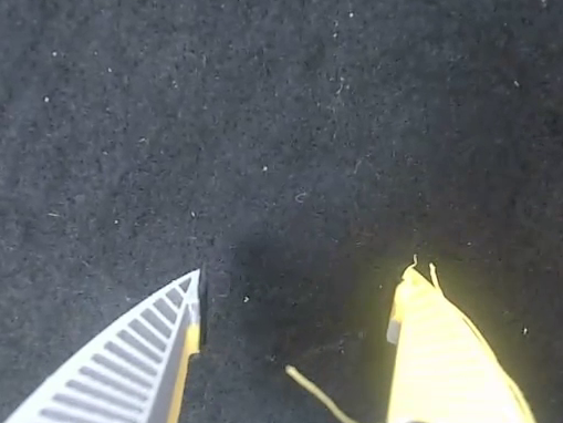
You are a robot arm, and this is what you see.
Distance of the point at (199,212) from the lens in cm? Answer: 14.2
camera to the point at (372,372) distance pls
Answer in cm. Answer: 15.3
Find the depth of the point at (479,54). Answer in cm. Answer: 14.6
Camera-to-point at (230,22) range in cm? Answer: 13.9
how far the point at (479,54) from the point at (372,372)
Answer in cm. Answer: 9.8
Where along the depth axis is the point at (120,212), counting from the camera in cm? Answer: 14.0
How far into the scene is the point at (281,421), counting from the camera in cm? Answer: 15.2
